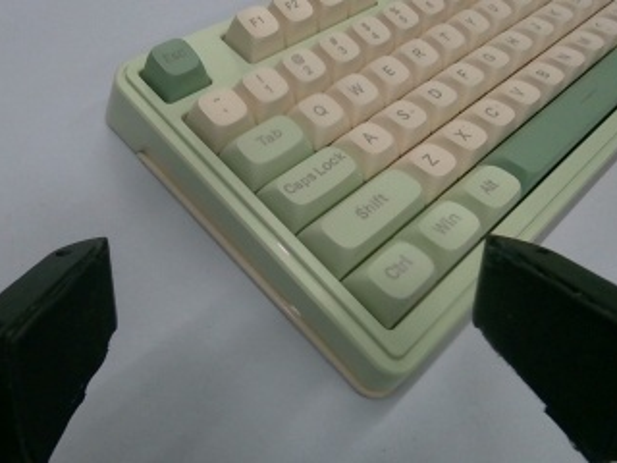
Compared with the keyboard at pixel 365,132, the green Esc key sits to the left in the photo.
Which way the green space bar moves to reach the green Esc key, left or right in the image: left.
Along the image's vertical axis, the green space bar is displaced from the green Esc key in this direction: down.
